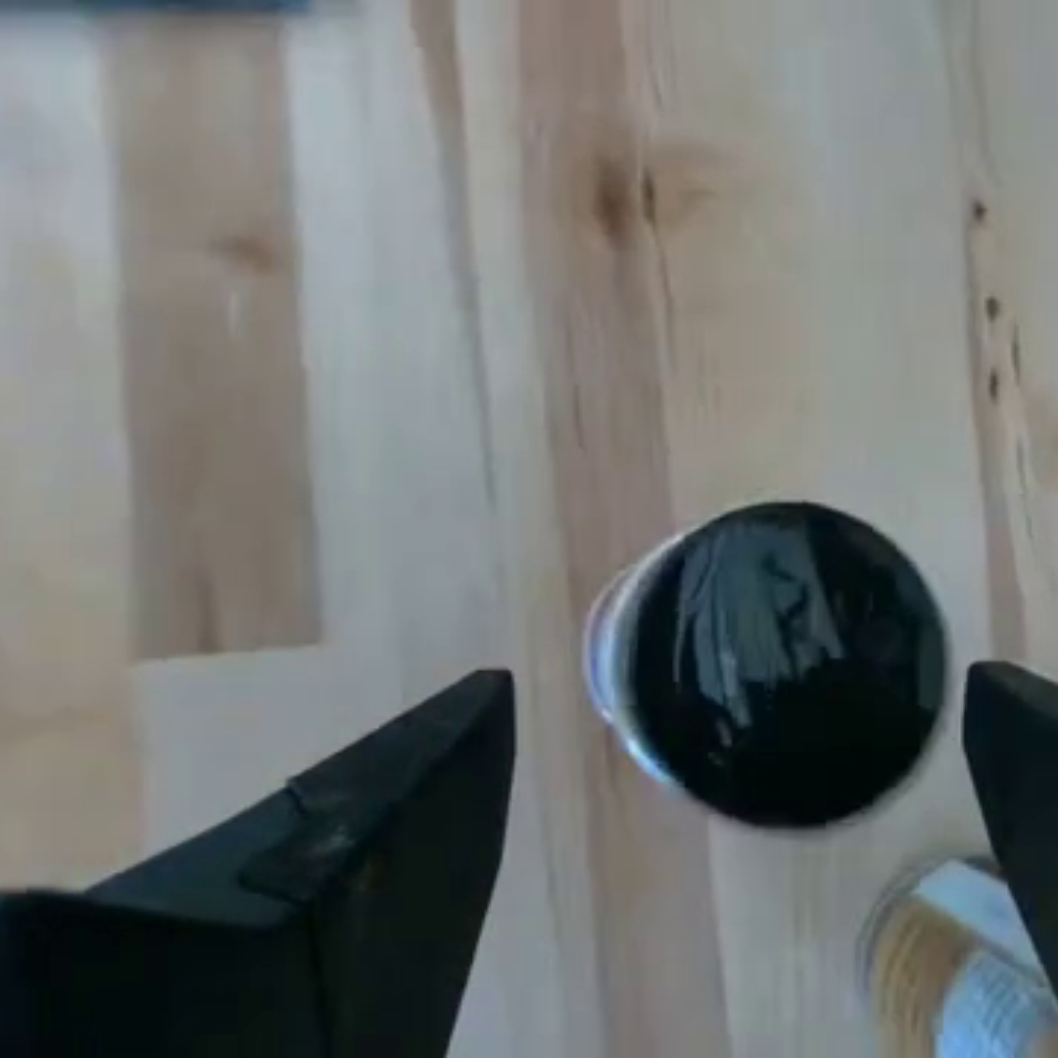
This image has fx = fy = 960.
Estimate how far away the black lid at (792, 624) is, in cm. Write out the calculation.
True size ≈ 4.2 cm
Endpoints: (775, 823), (803, 504)
Apparent size = √((803 - 775)² + (823 - 504)²) = 320 px
Distance = focal length × true size / apparent size = 960 × 4.2 / 320 = 12.6 cm
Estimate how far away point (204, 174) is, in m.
0.237
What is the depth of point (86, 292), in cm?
23.1
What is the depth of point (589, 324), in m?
0.244
